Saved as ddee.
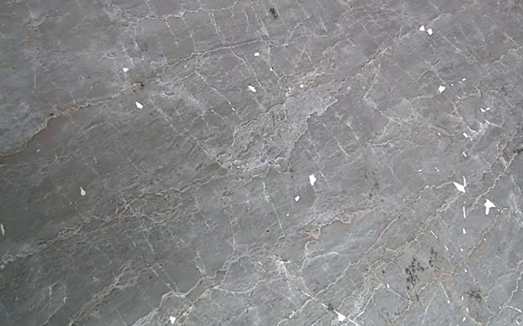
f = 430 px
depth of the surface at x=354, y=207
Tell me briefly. 27 centimeters.
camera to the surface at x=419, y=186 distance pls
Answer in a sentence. I'd say 29 centimeters.
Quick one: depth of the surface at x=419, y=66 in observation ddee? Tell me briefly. Looks like 33 centimeters.
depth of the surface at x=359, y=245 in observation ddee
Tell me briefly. 26 centimeters.
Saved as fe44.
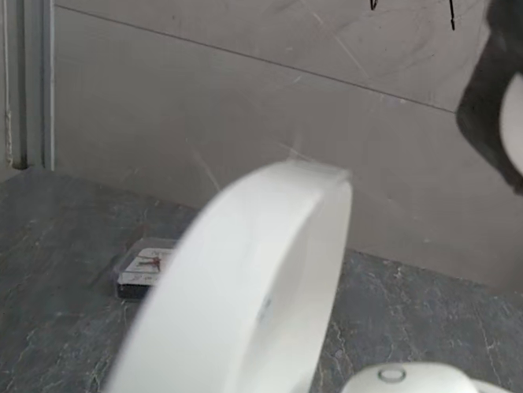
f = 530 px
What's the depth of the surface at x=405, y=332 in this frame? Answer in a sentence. I'd say 56 centimeters.
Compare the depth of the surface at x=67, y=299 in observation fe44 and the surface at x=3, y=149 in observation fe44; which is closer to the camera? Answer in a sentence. It's the surface at x=67, y=299 in observation fe44.
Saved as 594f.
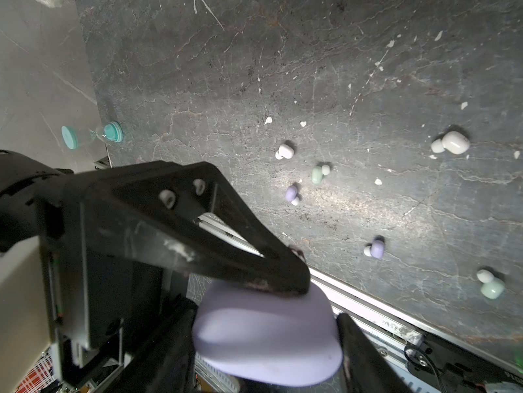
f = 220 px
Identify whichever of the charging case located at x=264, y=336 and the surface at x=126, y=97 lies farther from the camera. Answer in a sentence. The surface at x=126, y=97 sits farther back.
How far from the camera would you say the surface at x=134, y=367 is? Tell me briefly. Looks like 7 centimeters.
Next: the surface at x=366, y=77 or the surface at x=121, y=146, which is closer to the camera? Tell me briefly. Going with the surface at x=366, y=77.
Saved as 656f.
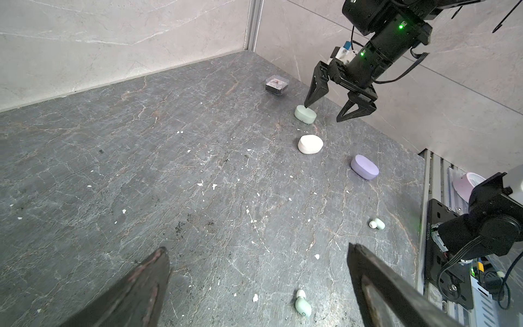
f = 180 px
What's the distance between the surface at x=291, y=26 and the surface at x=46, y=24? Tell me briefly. ~63 centimeters
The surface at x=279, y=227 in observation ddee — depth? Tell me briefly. Approximately 25 centimeters.
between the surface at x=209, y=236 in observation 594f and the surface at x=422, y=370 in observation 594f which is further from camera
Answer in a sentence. It would be the surface at x=422, y=370 in observation 594f.
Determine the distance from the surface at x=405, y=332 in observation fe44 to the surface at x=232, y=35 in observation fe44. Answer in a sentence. The distance is about 39 centimeters.
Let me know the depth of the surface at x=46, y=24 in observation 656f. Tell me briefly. Roughly 33 centimeters from the viewpoint.
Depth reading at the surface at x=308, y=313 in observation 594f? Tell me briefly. Estimated at 8 centimeters.
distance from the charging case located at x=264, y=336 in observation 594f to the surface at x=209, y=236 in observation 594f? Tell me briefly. Just about 4 centimeters.
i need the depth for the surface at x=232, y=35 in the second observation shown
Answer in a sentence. I'd say 68 centimeters.
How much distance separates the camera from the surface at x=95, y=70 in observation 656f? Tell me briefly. Somewhere near 42 centimeters.
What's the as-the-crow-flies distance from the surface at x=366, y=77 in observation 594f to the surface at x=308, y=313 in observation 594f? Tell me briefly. ~24 centimeters
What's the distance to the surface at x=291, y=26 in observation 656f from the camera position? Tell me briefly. Around 66 centimeters.
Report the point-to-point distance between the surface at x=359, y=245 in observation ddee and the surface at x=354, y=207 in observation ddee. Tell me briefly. Roughly 2 centimeters in a straight line.
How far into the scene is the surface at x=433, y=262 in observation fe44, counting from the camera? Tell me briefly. Somewhere near 71 centimeters.
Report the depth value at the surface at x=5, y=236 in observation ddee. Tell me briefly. 22 centimeters, roughly.
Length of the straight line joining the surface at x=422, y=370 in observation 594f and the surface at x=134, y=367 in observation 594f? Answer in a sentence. It comes to 38 centimeters.
